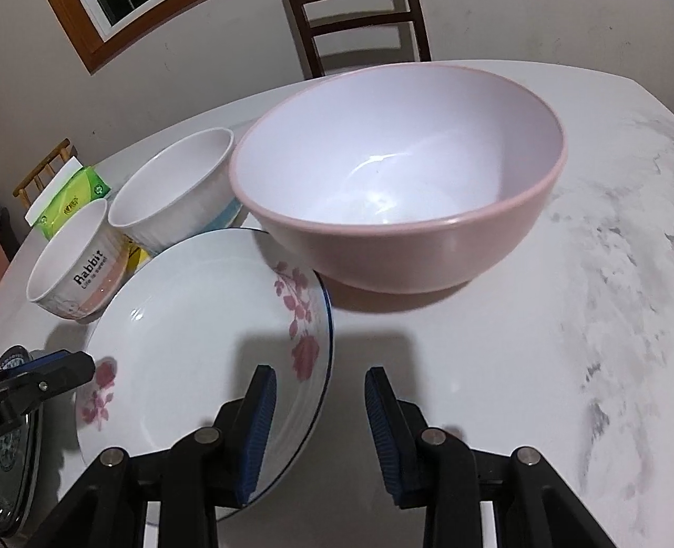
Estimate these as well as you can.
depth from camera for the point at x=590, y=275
14.1 centimeters.
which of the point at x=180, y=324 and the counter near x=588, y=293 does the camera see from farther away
The point at x=180, y=324.
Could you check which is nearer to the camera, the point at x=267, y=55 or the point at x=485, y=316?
the point at x=485, y=316
